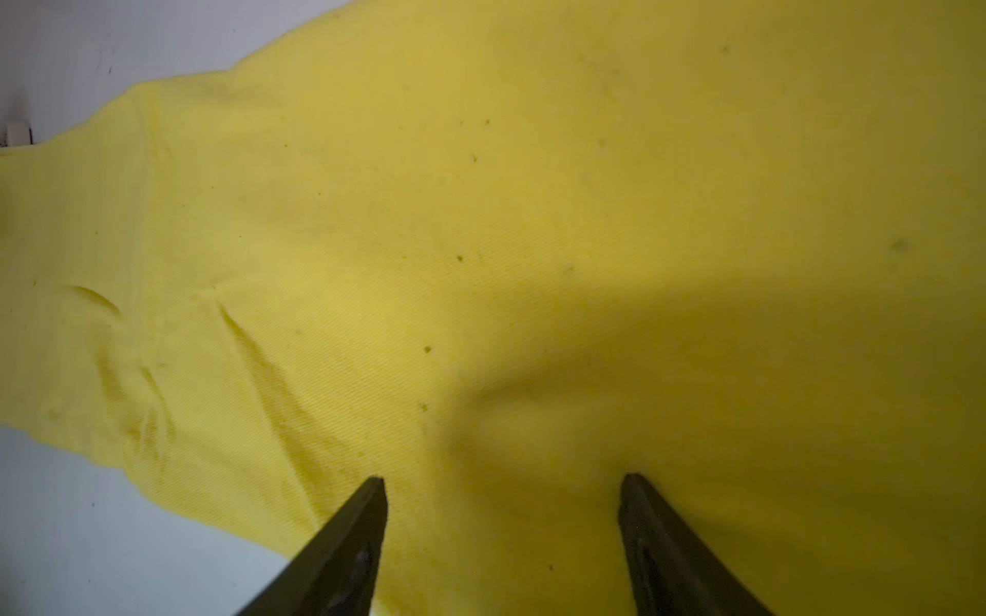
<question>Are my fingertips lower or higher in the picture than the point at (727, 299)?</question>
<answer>lower</answer>
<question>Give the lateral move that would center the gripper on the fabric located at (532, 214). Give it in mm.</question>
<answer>right: 10 mm</answer>
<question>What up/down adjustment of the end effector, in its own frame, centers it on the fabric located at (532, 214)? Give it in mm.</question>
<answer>up: 63 mm</answer>
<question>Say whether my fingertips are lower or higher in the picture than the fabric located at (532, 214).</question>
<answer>lower</answer>
